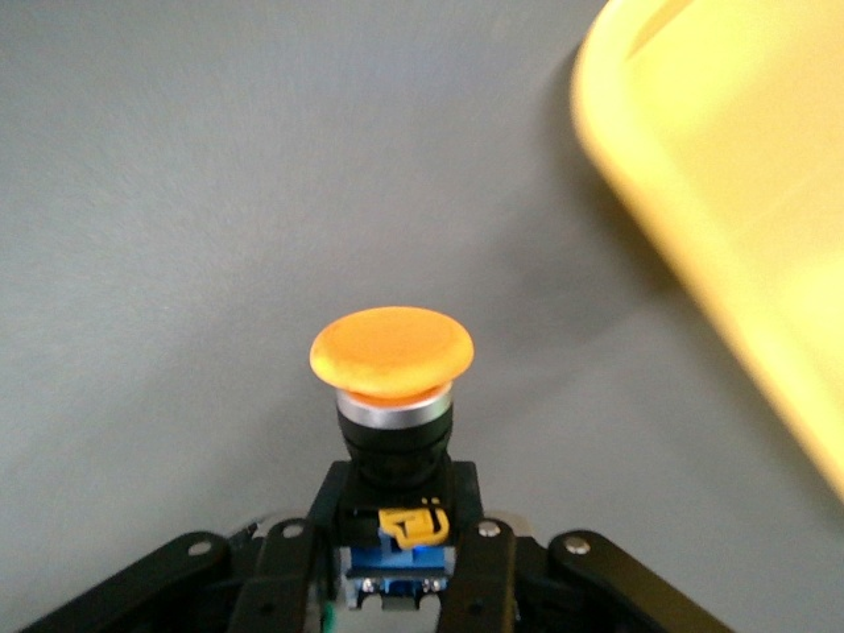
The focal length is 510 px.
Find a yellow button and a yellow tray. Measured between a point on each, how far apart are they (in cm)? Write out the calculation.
Yellow button: pixel (391, 355), depth ≈ 12.1 cm
Yellow tray: pixel (707, 102), depth ≈ 20.6 cm
Difference across the image ≈ 15.6 cm
Depth difference = 20.6 − 12.1 = 8.5 cm
Total distance = √(difference across the image² + depth difference²) = √(15.6² + 8.5²) = 17.8 cm
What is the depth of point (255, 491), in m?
0.282
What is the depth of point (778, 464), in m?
0.278
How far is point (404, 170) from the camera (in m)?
0.218
